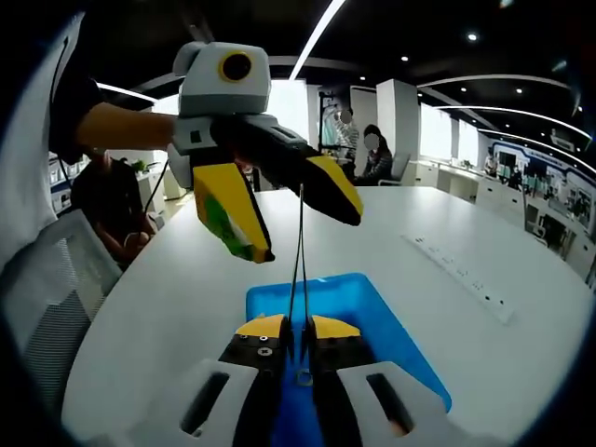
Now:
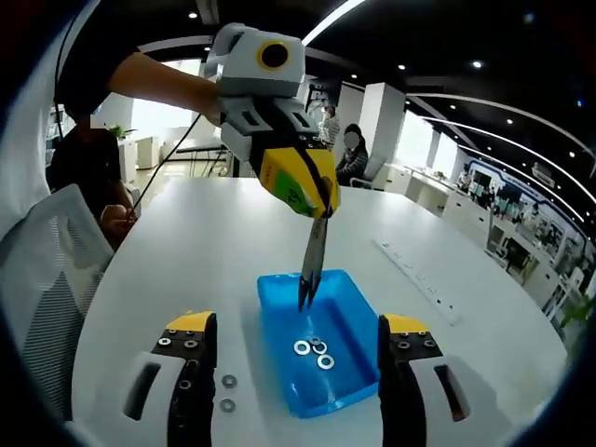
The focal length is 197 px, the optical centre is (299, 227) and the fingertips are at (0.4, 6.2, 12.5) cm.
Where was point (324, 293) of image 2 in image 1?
[342, 300]
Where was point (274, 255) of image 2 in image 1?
[293, 262]
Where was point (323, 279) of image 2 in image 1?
[335, 285]
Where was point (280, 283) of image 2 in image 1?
[278, 293]
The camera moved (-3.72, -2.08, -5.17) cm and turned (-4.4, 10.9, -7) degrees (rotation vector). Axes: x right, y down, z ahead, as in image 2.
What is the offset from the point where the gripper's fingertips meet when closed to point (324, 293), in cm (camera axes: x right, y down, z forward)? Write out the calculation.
Match in image 1: (342, 300)
Lens distortion: small
Without the rotation = (342, 300) rotated by (4.4, -10.9, 7) degrees = (295, 284)
Disparity in x = 295 − 324 = -29 px
Pixels from centre = 295 − 299 = -4 px
Depth = (focal length × move right − pixels from centre × move ahead) ÷ disparity = (197 × (-3.72) − (-4) × (-5.17)) ÷ (-29) = (-732.84 − 20.68) ÷ (-29) = -753.52 ÷ (-29) = 26.0 cm
Right of the camera ≈ 3.5 cm
Down from the camera ≈ 9.1 cm
From the fingertips = (right, down, depth) − fingertips = (3.5, 9.1, 26.0) − (0.4, 6.2, 12.5) = (3.1, 2.9, 13.5) cm
Between the fingers? no
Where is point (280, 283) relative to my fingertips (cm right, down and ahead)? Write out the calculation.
Match in image 1: (278, 293)
Lens distortion: small
Without the rotation = (278, 293) rotated by (4.4, -10.9, 7) degrees = (233, 274)
Disparity in x = 233 − 280 = -47 px
Pixels from centre = 233 − 299 = -66 px
Depth = (focal length × move right − pixels from centre × move ahead) ÷ disparity = (197 × (-3.72) − (-66) × (-5.17)) ÷ (-47) = (-732.84 − 341.22) ÷ (-47) = -1074.06 ÷ (-47) = 22.9 cm
Right of the camera ≈ -2.2 cm
Down from the camera ≈ 6.7 cm
From the fingertips = (right, down, depth) − fingertips = (-2.2, 6.7, 22.9) − (0.4, 6.2, 12.5) = (-2.6, 0.5, 10.4) cm
Between the fingers? no
